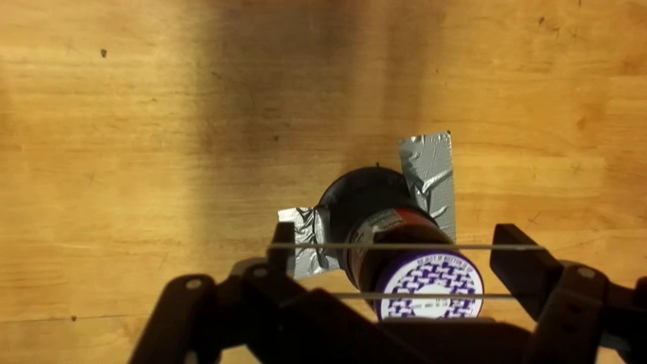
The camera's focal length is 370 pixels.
[request] How far does pixel (130, 172) lie from the point of view of this shot?
[reply] 30.1 centimeters.
[request] What's the z-distance of pixel (428, 277) from the camera?
[reply] 20.9 centimeters.
[request] Who is nearer to the camera, pixel (135, 71) or pixel (159, 292)?
[reply] Pixel (135, 71).
[request] So which is further, pixel (491, 285) or pixel (235, 20)?
[reply] Pixel (491, 285).
